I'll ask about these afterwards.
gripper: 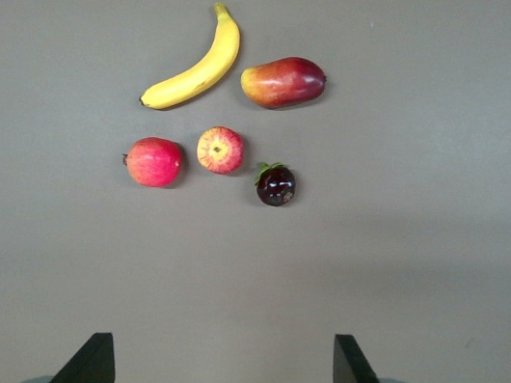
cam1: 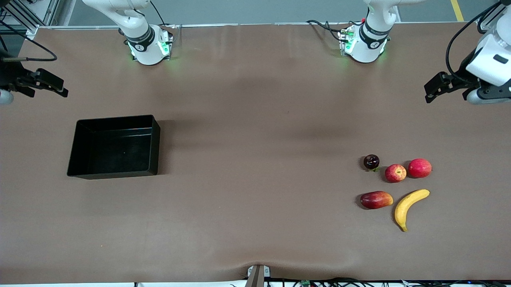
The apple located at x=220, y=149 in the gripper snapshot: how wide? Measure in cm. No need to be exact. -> 7
